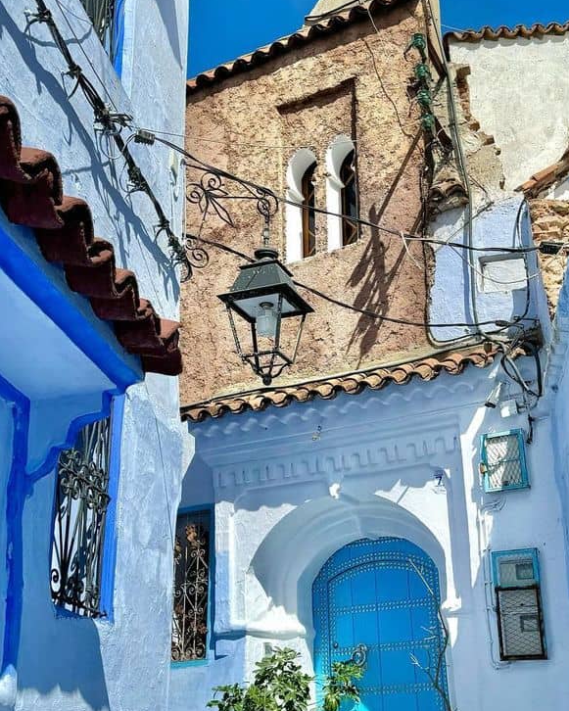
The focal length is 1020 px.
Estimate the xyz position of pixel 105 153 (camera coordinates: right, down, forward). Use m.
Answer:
(-0.83, -0.94, 4.82)

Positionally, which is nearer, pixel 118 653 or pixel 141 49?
pixel 118 653

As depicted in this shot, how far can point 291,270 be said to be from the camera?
10517 millimetres

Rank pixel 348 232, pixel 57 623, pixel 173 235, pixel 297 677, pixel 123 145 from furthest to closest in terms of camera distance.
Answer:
pixel 348 232 → pixel 297 677 → pixel 173 235 → pixel 123 145 → pixel 57 623

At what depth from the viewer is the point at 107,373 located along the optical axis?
139 inches

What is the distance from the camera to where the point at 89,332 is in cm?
328

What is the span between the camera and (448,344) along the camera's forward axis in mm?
9184

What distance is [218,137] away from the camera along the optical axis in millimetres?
11717

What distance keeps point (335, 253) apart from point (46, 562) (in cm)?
686

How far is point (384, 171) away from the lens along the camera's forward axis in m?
10.3

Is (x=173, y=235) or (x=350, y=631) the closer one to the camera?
(x=173, y=235)

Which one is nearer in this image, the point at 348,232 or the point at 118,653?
the point at 118,653

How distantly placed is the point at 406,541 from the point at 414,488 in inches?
34.2

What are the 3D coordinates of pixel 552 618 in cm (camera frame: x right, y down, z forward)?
(202, 198, 762)

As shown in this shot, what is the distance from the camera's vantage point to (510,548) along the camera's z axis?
7973 millimetres

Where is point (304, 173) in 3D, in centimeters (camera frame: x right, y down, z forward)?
(22, -202, 1134)

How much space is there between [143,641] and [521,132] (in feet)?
24.8

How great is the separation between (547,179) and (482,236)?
118 centimetres

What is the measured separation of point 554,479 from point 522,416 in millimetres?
571

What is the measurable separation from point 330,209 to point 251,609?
13.9 ft

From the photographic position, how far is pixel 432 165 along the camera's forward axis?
32.5ft

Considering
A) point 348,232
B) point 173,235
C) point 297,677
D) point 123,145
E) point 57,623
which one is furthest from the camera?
point 348,232

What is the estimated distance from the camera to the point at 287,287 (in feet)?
17.7
